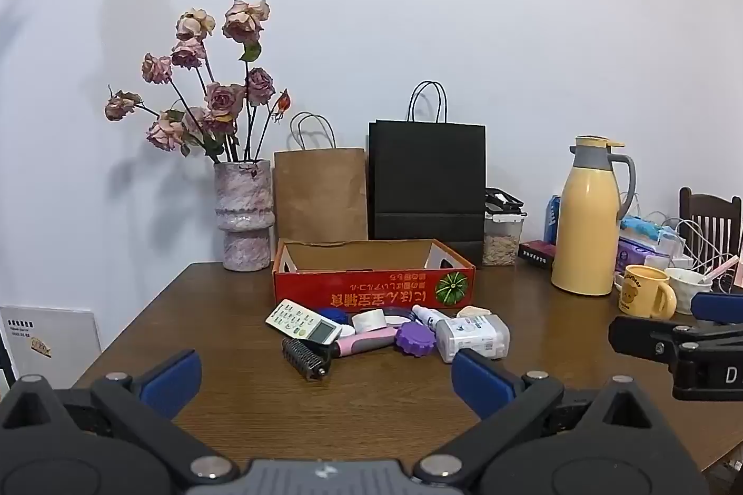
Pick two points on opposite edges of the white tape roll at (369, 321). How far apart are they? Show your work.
Actual span ≈ 4.4 cm
Opposite edges: (353, 325), (384, 316)
Span in pixels = √((384 - 353)² + (325 - 316)²) = 32 px
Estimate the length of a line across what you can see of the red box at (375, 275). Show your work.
Actual span ≈ 33.3 cm
Opposite edges: (273, 275), (475, 275)
Span in pixels = 475 - 273 = 202 px
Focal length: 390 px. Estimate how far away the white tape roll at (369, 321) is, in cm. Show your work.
Distance = focal length × actual span / span in pixels = 390 × 4.4 / 32 = 53.6 cm
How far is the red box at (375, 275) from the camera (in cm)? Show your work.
Distance = focal length × actual span / span in pixels = 390 × 33.3 / 202 = 64.3 cm
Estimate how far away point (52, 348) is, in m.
1.02
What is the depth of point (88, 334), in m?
1.01
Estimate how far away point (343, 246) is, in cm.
83.5
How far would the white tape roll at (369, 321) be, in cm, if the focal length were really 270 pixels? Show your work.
Distance = focal length × actual span / span in pixels = 270 × 4.4 / 32 = 37.1 cm
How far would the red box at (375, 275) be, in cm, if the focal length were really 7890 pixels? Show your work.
Distance = focal length × actual span / span in pixels = 7890 × 33.3 / 202 = 1300.7 cm
